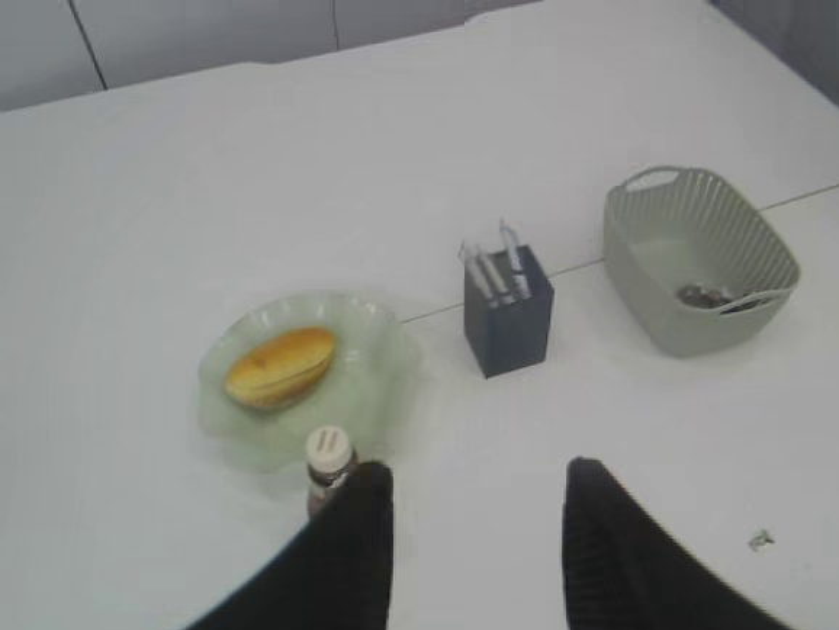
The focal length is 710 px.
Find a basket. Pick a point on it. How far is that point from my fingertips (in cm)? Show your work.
Where the fingertips would meet: pixel (478, 513), depth: about 12.0 cm
Basket: pixel (678, 228), depth: about 88.2 cm
Forward = object depth - fingertip depth = 88.2 - 12.0 = 76.2 cm
Right of the fingertips: about 26.1 cm
Down from the fingertips: about -15.0 cm
Straight-line distance = sqrt(forward^2 + right^2 + down^2) = sqrt(76.2^2 + 26.1^2 + (-15.0)^2) = 81.9 cm
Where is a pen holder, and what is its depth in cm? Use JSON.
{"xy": [508, 334], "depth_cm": 71.1}
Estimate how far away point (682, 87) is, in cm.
109.6
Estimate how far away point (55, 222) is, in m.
0.913
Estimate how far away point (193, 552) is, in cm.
63.9
